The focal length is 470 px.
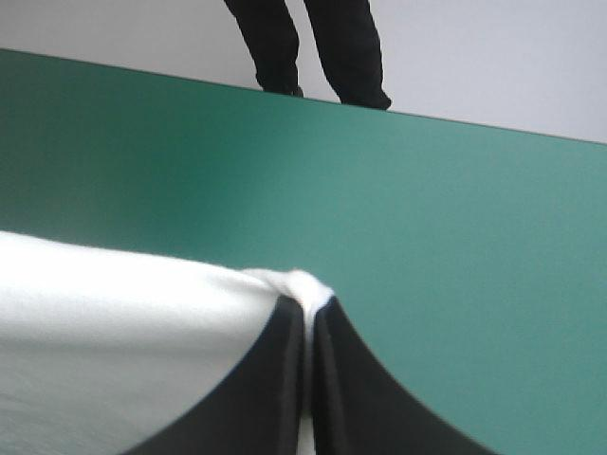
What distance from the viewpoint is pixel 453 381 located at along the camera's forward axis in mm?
430

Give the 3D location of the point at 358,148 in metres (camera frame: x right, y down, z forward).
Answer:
(0.065, -0.067, 0.548)

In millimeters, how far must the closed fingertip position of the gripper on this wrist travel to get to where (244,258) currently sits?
367

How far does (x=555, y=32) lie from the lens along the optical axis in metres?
1.721

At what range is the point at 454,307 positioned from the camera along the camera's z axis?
0.462m

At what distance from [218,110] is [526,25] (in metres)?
1.587

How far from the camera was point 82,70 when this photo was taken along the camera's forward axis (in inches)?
23.49

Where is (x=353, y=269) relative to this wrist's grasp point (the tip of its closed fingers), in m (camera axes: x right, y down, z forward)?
(0.051, 0.034, 0.357)

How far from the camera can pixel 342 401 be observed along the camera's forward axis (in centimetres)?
7.3

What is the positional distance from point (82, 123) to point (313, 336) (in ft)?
1.772

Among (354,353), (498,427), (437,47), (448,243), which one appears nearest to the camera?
(354,353)

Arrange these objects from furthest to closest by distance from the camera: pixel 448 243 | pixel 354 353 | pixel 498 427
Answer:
pixel 448 243 → pixel 498 427 → pixel 354 353

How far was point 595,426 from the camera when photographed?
0.413 meters

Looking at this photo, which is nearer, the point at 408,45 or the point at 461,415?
the point at 461,415

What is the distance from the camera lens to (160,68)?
1.679 m

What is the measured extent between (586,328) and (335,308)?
1.456 ft

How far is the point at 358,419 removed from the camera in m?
0.068

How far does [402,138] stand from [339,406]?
0.508 meters

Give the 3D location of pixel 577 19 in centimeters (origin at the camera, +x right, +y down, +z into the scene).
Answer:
(102.0, -69.2, 175.6)

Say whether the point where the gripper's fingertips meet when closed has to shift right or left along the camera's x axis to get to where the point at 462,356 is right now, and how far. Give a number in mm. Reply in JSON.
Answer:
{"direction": "right", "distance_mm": 148}

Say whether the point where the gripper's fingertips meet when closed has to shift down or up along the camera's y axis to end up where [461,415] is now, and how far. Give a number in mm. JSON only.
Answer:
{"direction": "down", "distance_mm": 153}

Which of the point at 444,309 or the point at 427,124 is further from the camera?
the point at 427,124

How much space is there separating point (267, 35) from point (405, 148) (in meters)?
0.651

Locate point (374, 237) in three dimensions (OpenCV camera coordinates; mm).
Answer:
(76, 34, 496)

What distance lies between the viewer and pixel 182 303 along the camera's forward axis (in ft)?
0.461

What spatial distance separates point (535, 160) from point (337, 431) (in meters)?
0.554

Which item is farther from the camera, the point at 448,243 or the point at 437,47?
the point at 437,47
